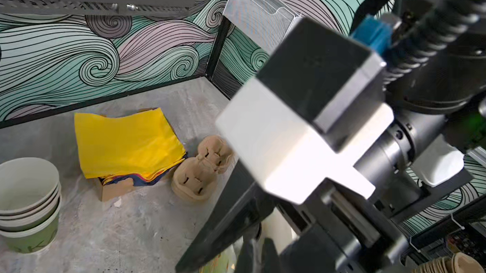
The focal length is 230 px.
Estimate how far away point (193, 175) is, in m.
0.65
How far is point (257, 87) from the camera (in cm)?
7.6
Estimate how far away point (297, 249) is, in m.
0.13
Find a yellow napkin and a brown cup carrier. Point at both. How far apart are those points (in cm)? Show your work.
Yellow napkin: at (133, 144), depth ≈ 62.0 cm
Brown cup carrier: at (198, 171), depth ≈ 65.1 cm
Difference in the image plane ≈ 18.1 cm
Depth difference = 65.1 - 62.0 = 3.1 cm
Distance = √(difference in the image plane² + depth difference²) = √(18.1² + 3.1²) = 18.4 cm
